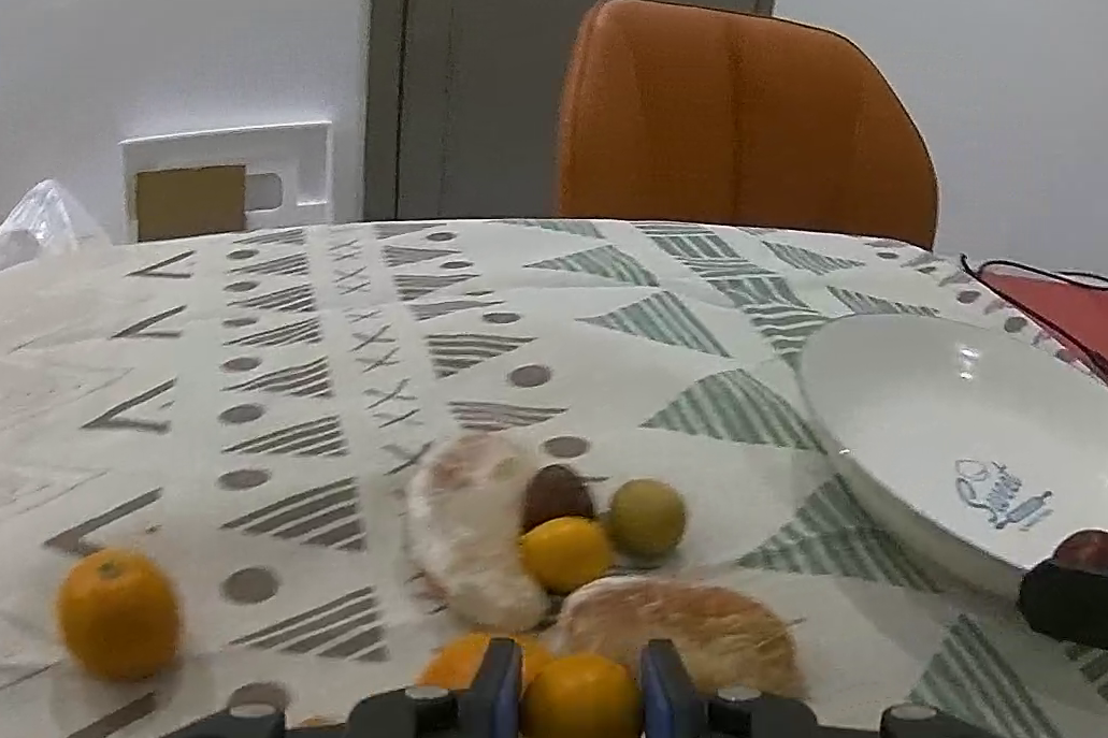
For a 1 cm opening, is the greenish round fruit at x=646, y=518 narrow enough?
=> No.
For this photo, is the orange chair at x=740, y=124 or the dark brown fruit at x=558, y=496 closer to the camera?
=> dark brown fruit
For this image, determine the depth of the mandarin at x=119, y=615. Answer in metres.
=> 0.191
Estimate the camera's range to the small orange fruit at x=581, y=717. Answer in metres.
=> 0.126
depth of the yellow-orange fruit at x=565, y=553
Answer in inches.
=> 9.8
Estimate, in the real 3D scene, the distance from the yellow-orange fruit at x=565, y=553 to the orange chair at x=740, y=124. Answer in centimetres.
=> 71.9
